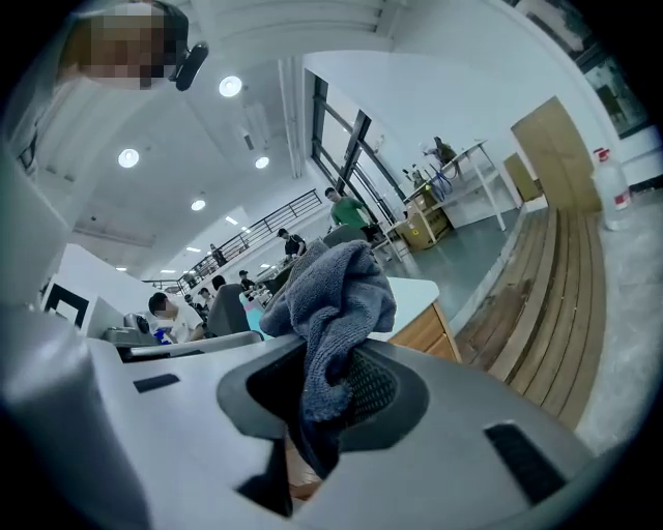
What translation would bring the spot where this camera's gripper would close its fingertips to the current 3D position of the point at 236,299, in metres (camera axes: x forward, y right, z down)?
(0.800, -0.591, 0.201)

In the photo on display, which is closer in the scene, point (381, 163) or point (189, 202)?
point (381, 163)

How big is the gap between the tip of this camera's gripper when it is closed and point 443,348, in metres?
0.27

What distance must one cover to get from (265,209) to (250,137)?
2.74 meters

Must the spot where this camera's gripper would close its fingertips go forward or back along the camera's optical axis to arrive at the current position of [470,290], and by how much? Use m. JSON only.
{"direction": "forward", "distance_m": 0.610}

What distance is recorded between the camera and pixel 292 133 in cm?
410.3

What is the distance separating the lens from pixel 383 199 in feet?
11.81

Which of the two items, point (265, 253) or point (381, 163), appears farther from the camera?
point (265, 253)

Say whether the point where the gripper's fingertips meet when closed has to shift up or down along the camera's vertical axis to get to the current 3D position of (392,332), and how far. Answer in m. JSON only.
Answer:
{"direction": "down", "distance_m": 0.057}

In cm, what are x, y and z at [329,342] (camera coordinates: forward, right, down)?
(8.2, 0.0, 4.6)

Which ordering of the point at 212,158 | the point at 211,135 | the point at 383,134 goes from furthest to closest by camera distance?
the point at 212,158, the point at 211,135, the point at 383,134

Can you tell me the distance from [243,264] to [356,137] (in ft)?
17.87

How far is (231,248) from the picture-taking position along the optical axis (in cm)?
558.2

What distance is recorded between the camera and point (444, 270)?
114.5cm

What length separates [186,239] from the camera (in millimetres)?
5108

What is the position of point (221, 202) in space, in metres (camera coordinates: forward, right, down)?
(5.190, -4.233, -2.277)

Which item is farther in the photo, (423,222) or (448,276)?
(423,222)

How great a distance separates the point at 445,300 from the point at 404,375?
3.432 feet

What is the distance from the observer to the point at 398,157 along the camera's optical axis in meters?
2.48

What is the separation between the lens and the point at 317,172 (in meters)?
5.34

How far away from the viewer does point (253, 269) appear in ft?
18.15

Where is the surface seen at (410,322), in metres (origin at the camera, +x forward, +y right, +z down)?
(0.225, 0.131, 0.100)

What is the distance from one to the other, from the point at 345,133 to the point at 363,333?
4401 millimetres

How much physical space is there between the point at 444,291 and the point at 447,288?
0.03 m

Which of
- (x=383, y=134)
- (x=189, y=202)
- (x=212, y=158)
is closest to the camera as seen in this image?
(x=383, y=134)

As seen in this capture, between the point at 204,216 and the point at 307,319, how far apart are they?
23.679ft

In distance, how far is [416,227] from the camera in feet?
6.26
